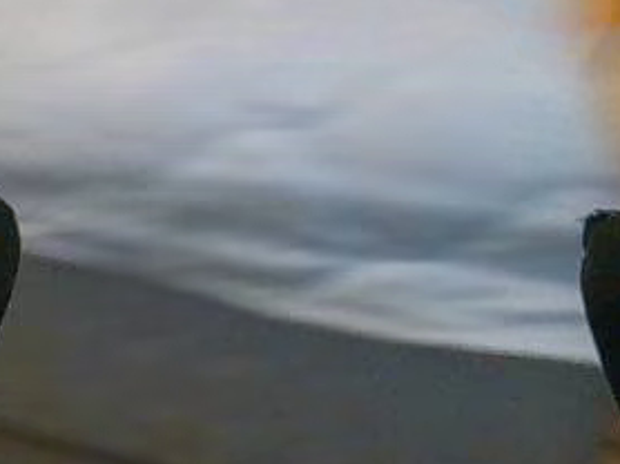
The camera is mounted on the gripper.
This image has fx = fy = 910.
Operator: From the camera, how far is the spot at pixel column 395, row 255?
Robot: ~21.0 in
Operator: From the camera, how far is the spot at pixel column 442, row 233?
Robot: ~20.5 in
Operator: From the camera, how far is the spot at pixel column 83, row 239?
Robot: ~23.7 in
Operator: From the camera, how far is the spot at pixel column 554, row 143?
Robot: ~19.6 in
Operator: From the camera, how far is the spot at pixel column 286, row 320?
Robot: ~22.5 in
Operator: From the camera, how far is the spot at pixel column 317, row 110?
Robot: ~21.9 in
